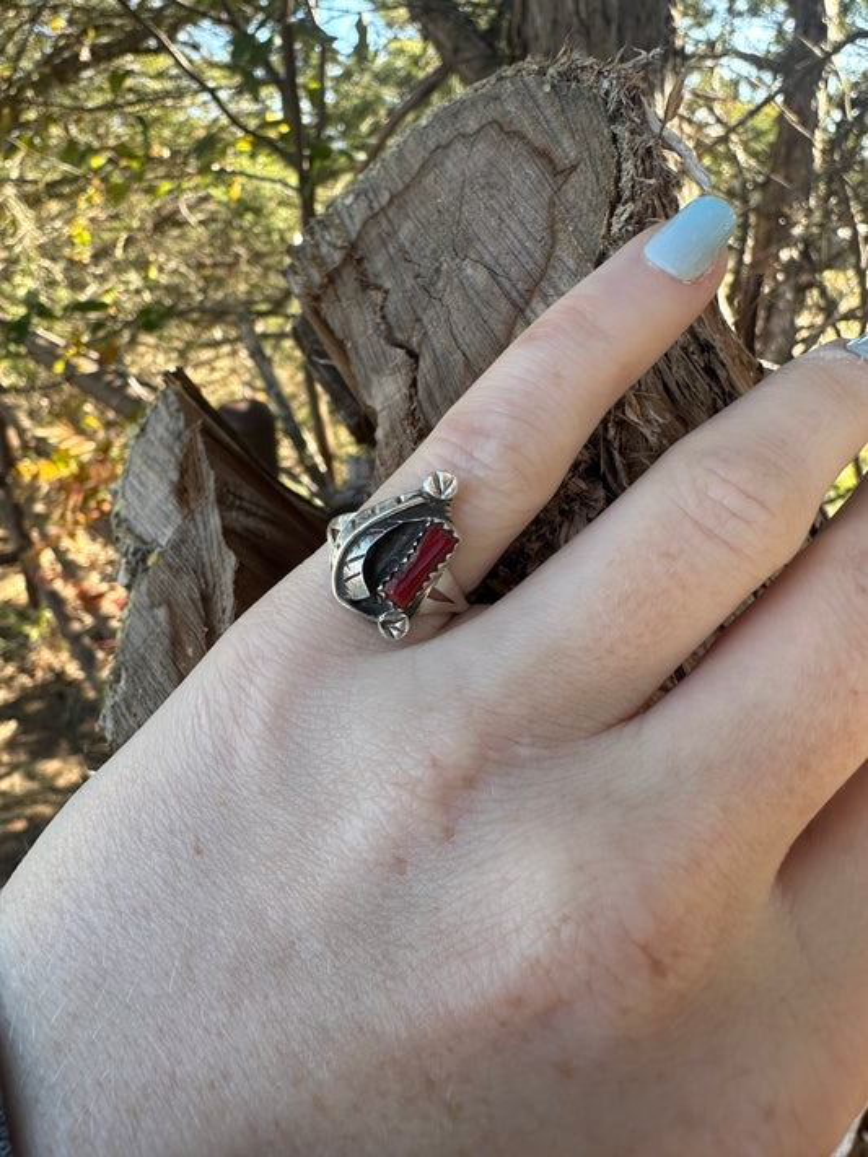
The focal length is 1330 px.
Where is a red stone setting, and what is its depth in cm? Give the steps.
Location: (420, 565)
Edge pixels: (393, 601), (447, 531)
Size in pixels = sqrt((447 - 393)^2 + (601 - 531)^2) = 88 px
Physical size ≈ 1.1 cm
Distance from the camera = focal length * physical size / size in pixels = 1330 * 1.1 / 88 = 16.6 cm
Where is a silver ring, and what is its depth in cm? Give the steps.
Location: (398, 557)
Edge pixels: (367, 617), (443, 471)
Size in pixels = sqrt((443 - 367)^2 + (617 - 471)^2) = 165 px
Physical size ≈ 2.0 cm
Distance from the camera = focal length * physical size / size in pixels = 1330 * 2.0 / 165 = 16.1 cm
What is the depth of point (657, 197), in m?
0.172
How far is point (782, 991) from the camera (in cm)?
15.5
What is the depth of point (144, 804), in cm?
16.9
